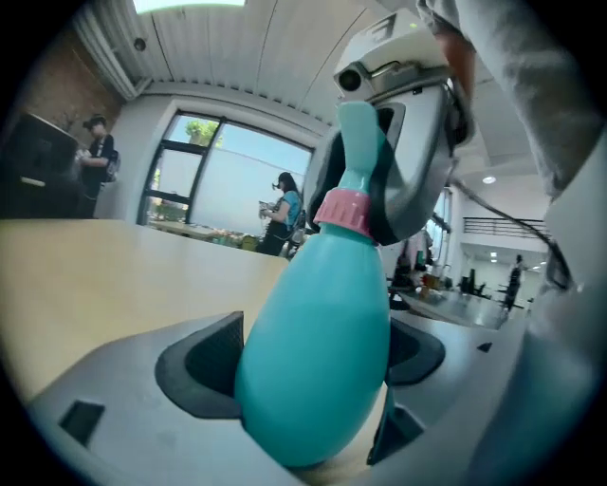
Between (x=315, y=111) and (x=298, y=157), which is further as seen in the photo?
(x=298, y=157)

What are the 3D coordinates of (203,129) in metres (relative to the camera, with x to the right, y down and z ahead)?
(-1.695, -1.886, 1.686)

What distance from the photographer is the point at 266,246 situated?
1.43 metres

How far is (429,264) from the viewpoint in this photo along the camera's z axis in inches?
120.50

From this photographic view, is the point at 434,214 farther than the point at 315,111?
Yes

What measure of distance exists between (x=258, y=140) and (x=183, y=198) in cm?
155.6

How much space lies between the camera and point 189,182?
1773mm

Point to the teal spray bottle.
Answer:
[319, 352]

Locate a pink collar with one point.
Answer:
(343, 212)

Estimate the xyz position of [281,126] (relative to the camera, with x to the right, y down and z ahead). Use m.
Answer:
(-0.403, -1.879, 1.908)

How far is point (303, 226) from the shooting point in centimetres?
151.3

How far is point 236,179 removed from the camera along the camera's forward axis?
2045 mm

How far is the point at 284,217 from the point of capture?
1380mm

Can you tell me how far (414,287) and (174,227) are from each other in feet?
14.43

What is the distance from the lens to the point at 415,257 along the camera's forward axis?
112.77 inches

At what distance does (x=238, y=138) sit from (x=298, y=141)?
3.398ft

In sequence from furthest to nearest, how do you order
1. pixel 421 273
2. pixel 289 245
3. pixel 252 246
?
pixel 421 273
pixel 252 246
pixel 289 245

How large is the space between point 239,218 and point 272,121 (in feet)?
5.38

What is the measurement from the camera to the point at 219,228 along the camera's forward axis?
2043 mm
